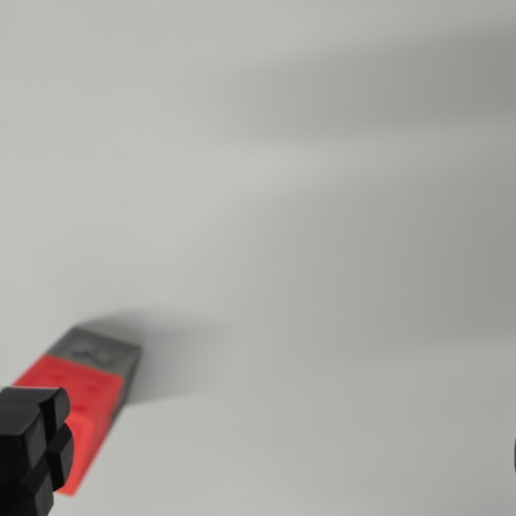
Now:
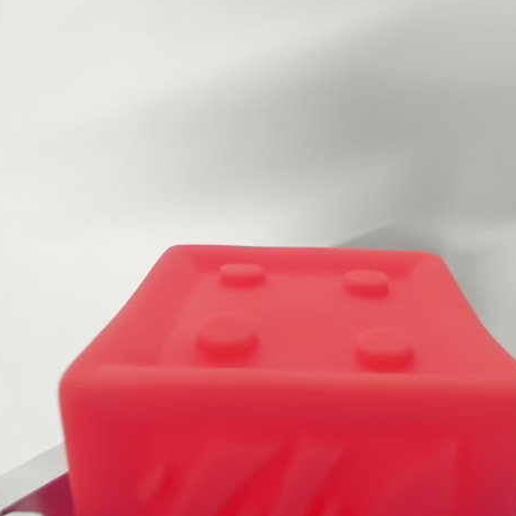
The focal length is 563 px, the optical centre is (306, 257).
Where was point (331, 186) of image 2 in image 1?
[79, 291]
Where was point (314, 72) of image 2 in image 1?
[72, 231]
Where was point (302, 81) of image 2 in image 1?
[65, 234]
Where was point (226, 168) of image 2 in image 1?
[19, 273]
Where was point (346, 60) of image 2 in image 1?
[90, 227]
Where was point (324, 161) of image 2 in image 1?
[76, 277]
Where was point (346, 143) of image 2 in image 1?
[88, 269]
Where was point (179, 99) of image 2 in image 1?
out of view
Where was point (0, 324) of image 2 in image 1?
out of view
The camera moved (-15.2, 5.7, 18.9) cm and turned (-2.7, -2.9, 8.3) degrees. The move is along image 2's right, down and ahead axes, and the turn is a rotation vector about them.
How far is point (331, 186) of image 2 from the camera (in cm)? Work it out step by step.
In image 1: (79, 291)
Lens distortion: small
Without the rotation = (79, 291) rotated by (2.7, 2.9, -8.3) degrees = (117, 294)
Parallax in x = 117 - 331 = -214 px
Pixels from centre = 117 - 306 = -189 px
Depth = (focal length * move right - pixels from centre * move ahead) / parallax = (563 * (-15.2) - (-189) * 18.9) / (-214) = (-8557.6 - (-3572.1)) / (-214) = -4985.5 / (-214) = 23.3 cm
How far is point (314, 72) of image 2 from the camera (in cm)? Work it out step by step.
In image 1: (72, 231)
Lens distortion: small
Without the rotation = (72, 231) rotated by (2.7, 2.9, -8.3) degrees = (101, 237)
Parallax in x = 101 - 314 = -213 px
Pixels from centre = 101 - 306 = -205 px
Depth = (focal length * move right - pixels from centre * move ahead) / parallax = (563 * (-15.2) - (-205) * 18.9) / (-213) = (-8557.6 - (-3874.5)) / (-213) = -4683.1 / (-213) = 22.0 cm
